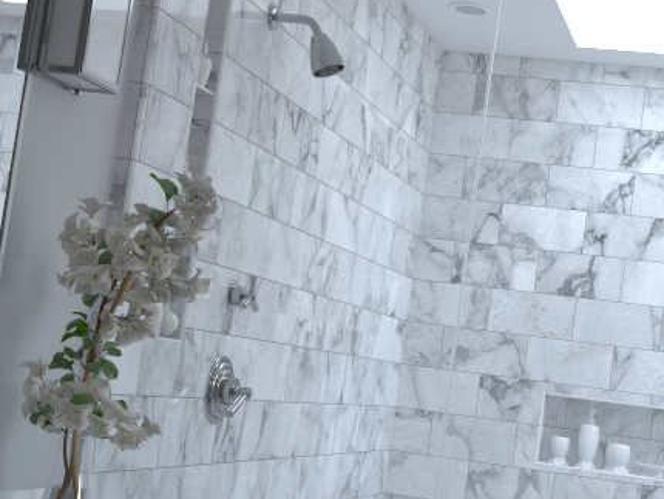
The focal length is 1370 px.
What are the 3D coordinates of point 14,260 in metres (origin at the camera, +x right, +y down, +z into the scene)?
(-0.57, 0.02, 2.58)

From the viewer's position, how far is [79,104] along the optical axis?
2.74 m

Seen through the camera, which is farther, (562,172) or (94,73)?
(562,172)

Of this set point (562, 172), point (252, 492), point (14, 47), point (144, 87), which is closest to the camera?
point (14, 47)

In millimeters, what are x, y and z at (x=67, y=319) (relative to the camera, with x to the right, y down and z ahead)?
(-519, 138, 2787)

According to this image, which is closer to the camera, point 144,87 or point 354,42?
point 144,87

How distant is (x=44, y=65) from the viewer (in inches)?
101

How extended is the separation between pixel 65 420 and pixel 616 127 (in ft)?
18.3

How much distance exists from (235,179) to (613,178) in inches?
86.2

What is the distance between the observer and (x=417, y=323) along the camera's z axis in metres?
7.26

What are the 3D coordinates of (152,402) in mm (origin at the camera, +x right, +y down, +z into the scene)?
(-723, 622, 5682)

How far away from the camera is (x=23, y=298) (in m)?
2.63

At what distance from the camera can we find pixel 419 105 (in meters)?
7.76

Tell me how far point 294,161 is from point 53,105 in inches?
161

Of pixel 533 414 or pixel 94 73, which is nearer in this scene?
pixel 94 73

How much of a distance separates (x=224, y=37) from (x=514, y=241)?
188cm

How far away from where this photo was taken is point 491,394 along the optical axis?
6894 millimetres

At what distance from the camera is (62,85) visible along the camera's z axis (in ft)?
8.75

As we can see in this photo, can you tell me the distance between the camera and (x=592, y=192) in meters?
7.35

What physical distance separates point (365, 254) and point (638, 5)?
89.1 inches

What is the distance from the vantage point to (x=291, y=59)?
694 cm

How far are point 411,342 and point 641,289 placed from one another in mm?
1238

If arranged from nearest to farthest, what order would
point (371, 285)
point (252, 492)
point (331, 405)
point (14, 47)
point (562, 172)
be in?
point (14, 47) < point (252, 492) < point (331, 405) < point (371, 285) < point (562, 172)
